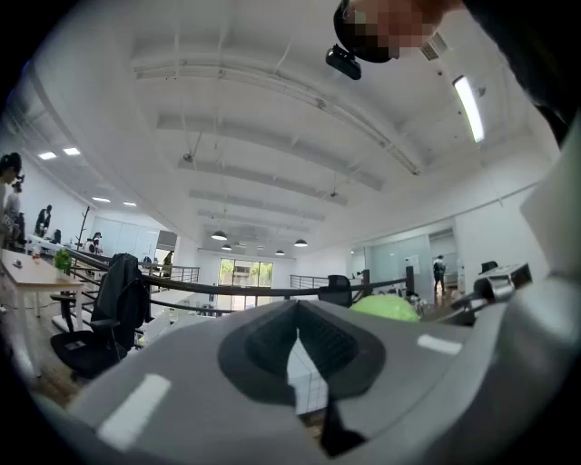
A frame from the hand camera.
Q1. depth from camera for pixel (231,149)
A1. Roughly 272.9 cm

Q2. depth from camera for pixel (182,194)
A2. Roughly 383.4 cm

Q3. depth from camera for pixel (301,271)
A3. Roughly 678.1 cm

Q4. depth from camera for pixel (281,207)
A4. Roughly 524.7 cm

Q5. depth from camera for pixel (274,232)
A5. Roughly 688.6 cm

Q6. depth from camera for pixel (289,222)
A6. Roughly 609.4 cm

